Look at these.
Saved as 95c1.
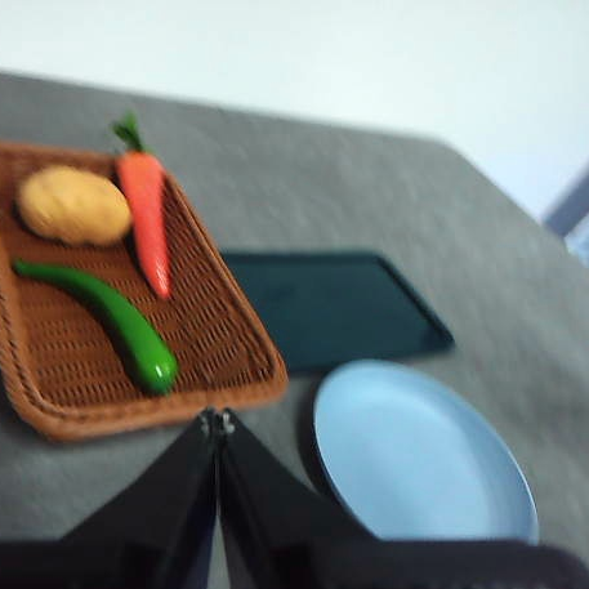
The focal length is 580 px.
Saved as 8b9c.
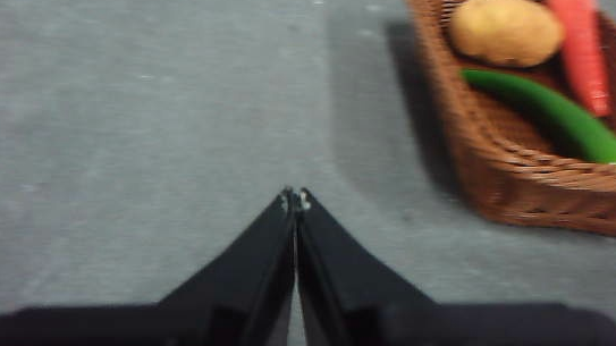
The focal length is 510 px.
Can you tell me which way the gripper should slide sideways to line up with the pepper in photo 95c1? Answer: left
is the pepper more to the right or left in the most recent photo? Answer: right
